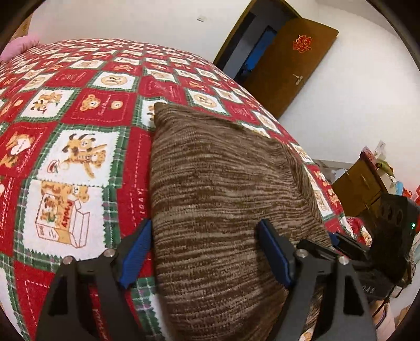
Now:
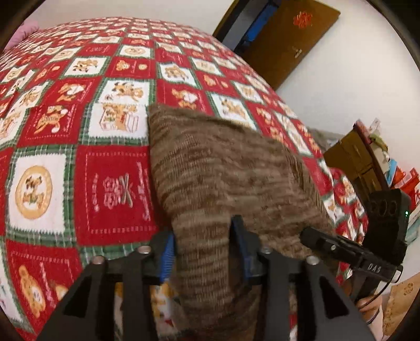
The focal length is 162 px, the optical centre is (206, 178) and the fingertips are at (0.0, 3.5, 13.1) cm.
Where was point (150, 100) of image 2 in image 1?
[113, 169]
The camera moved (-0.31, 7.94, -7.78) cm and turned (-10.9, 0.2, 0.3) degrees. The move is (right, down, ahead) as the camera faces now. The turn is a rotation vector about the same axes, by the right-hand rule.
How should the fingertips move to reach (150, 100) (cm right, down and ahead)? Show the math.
In image 1: (113, 169)
Lens distortion: noticeable, but triangulation still works here
With the camera's turn undone = (113, 169) rotated by (10.9, -0.2, -0.3) degrees = (109, 138)
Shift in x = 109 − 150 = -41 px
Pixels from centre = 109 − 206 = -97 px
Depth = (focal length × move right − pixels from centre × move ahead) / shift = (162 × (-0.31) − (-97) × (-7.78)) / (-41) = (-50.22 − 754.66) / (-41) = -804.88 / (-41) = 19.6 cm
Right of the camera ≈ -7.8 cm
Down from the camera ≈ -10.8 cm
From the fingertips = (right, down, depth) − fingertips = (-7.8, -10.8, 19.6) − (0.0, 3.5, 13.1) = (-7.8, -14.3, 6.5) cm
Between the fingers? no
